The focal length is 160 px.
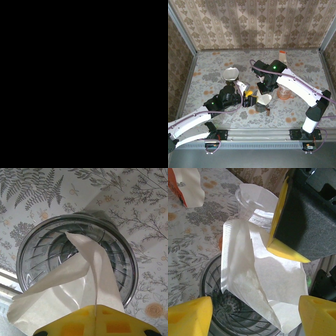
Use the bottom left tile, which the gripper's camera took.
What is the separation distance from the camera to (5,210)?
0.31m

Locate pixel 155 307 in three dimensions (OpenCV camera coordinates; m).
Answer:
(0.152, 0.120, 0.326)

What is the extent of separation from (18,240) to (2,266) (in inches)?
2.92

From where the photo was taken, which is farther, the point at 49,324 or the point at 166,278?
the point at 166,278

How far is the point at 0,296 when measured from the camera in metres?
0.38

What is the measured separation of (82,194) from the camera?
276 millimetres

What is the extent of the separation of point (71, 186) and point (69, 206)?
0.03m

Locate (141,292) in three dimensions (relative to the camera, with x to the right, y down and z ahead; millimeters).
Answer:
(121, 85, 319)

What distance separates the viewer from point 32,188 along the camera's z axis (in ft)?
0.94

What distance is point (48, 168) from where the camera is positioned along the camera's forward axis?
0.888 feet

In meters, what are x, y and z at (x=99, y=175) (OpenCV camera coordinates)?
(0.026, -0.128, 0.262)

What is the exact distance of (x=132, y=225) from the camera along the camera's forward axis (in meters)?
0.28

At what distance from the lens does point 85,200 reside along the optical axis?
0.28 metres

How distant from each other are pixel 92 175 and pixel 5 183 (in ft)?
0.52

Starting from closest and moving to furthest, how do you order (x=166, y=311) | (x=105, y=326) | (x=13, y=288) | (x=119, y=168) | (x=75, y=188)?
(x=105, y=326) → (x=119, y=168) → (x=75, y=188) → (x=166, y=311) → (x=13, y=288)

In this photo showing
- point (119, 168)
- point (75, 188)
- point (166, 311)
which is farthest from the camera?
point (166, 311)

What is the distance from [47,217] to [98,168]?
124mm

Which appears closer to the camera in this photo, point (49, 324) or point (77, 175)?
point (49, 324)

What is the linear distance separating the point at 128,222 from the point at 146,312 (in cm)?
20.0

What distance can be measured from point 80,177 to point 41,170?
70 mm

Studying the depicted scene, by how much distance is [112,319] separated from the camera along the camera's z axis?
7.1cm

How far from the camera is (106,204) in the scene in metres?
0.28
